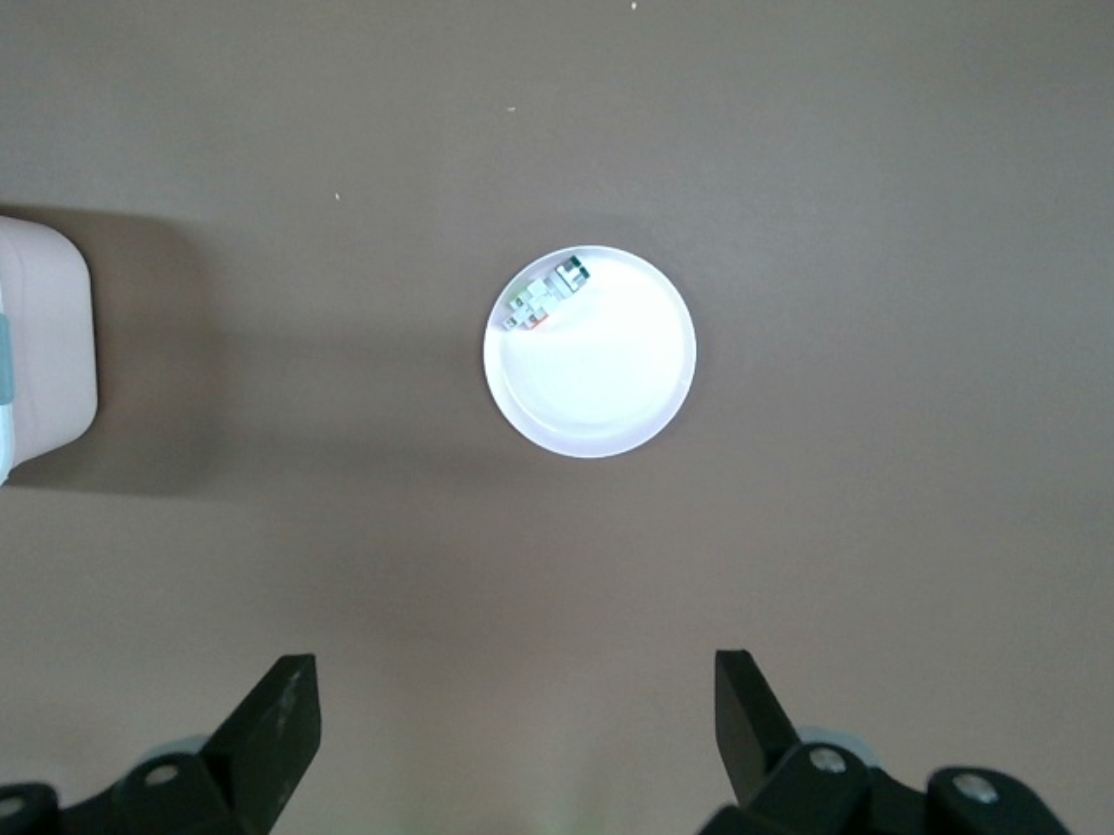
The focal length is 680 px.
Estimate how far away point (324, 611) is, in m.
0.66
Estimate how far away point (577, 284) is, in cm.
57.0
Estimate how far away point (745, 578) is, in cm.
64.3
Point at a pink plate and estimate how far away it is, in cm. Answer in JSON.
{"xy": [610, 383], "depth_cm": 60.6}
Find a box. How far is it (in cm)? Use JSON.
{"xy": [44, 348], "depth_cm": 52.6}
